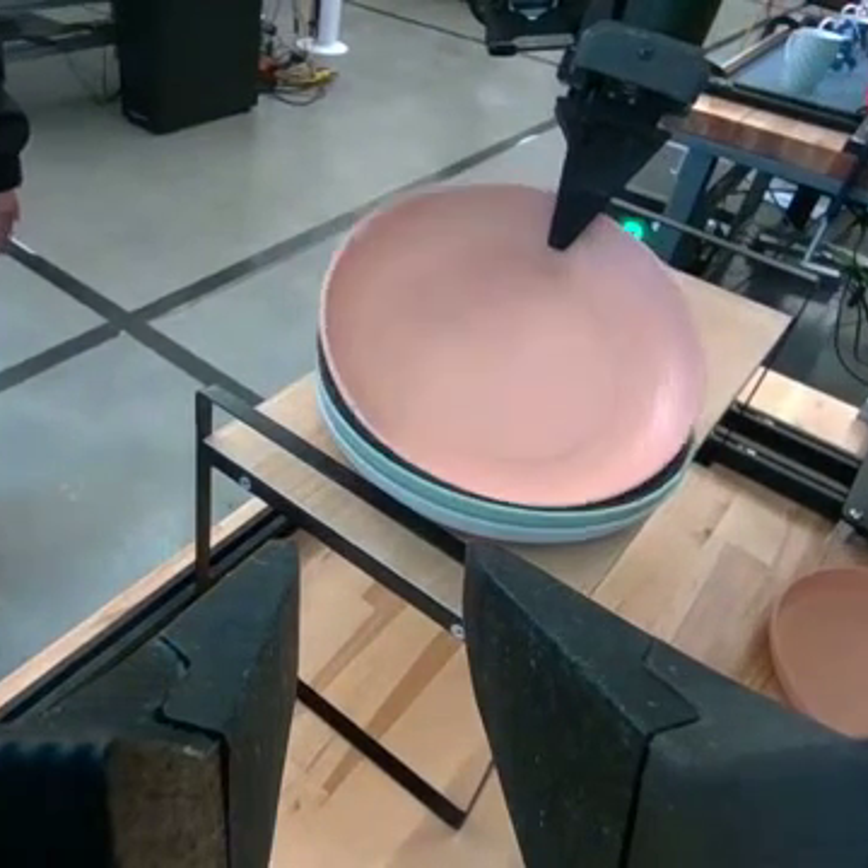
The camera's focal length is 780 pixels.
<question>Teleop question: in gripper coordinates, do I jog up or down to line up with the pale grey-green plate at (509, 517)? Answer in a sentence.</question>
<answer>For pointing at the pale grey-green plate at (509, 517), the required vertical shift in the gripper frame is down.</answer>
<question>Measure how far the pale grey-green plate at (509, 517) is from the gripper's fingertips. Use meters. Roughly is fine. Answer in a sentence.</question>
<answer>The gap between the jaw tips and the pale grey-green plate at (509, 517) is about 0.24 m.</answer>
